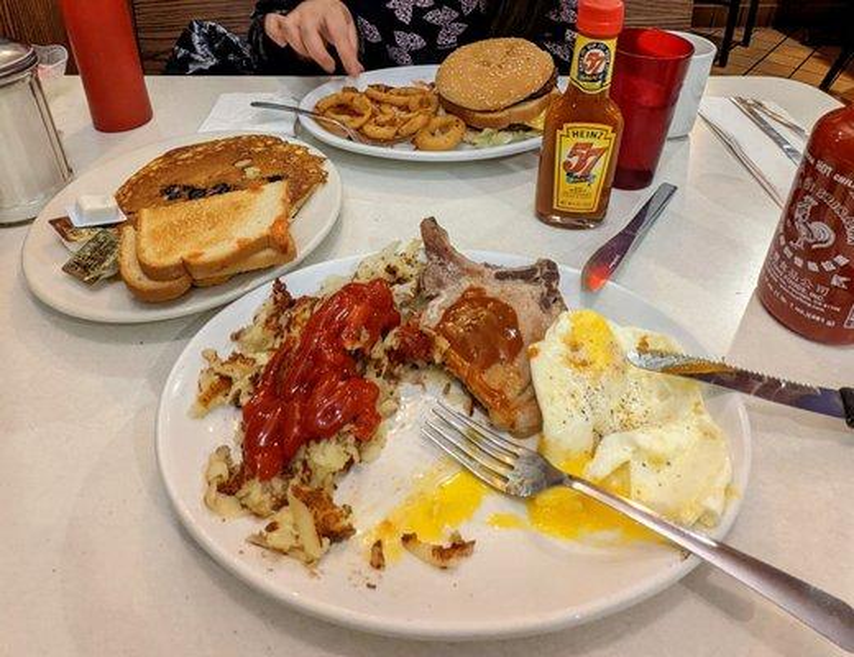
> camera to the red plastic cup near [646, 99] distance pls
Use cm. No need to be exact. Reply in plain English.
The camera is separated from the red plastic cup near [646, 99] by 80 cm.
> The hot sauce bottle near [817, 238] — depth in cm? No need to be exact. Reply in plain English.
Along the camera's viewing axis, the hot sauce bottle near [817, 238] is 64 cm out.
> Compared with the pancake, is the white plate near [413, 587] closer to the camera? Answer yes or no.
Yes
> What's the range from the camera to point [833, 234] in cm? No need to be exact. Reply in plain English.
The z-distance from the camera to point [833, 234] is 63 cm.
